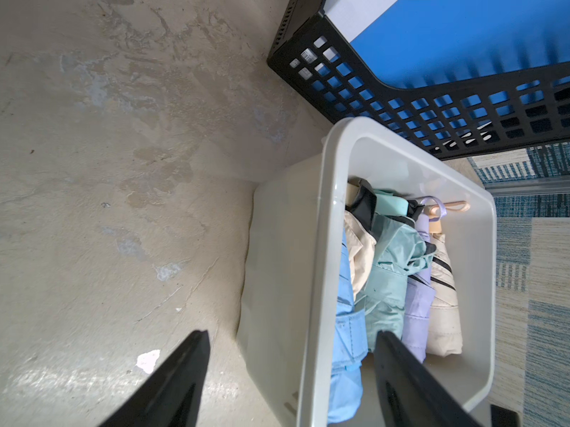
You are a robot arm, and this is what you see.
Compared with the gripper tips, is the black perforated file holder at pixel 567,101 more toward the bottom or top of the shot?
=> The black perforated file holder at pixel 567,101 is nearer the top of the shot than the gripper tips.
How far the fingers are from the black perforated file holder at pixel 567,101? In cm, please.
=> About 30.4 centimeters from the black perforated file holder at pixel 567,101.
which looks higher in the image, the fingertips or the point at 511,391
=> In the image, the fingertips appear higher than the point at 511,391.
